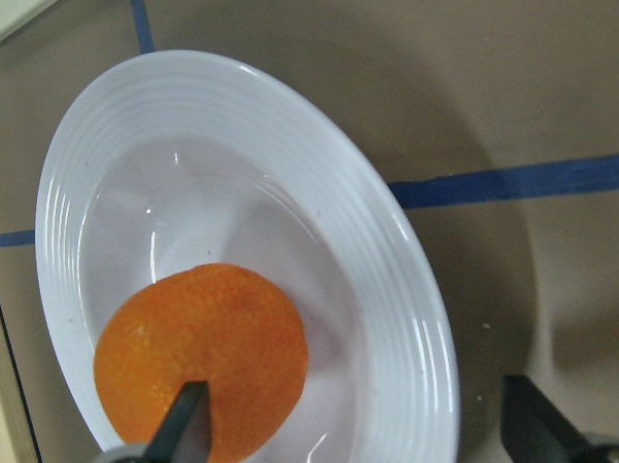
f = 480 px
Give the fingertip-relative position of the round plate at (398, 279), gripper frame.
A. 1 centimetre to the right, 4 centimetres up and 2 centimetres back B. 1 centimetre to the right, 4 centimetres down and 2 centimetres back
A.
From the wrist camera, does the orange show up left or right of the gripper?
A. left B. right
A.
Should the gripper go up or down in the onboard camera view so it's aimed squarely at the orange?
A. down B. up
B.
